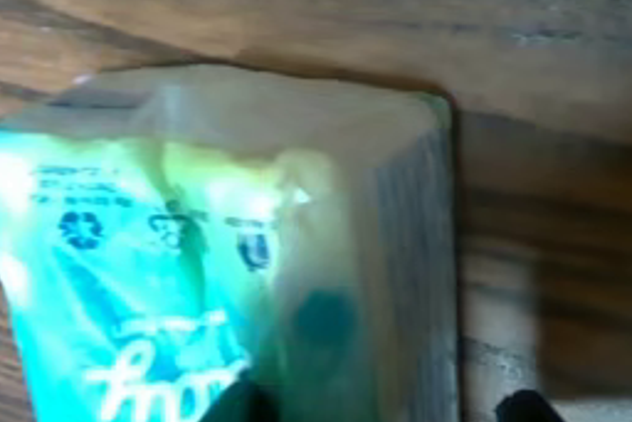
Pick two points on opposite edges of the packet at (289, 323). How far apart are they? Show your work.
Actual size ≈ 5.3 cm
Endpoints: (16, 331), (455, 319)
Size in the image = sqrt((455 - 16)^2 + (331 - 319)^2) = 439 px
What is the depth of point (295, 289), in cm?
8.0
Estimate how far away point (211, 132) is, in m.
0.086
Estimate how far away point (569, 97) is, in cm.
8.9
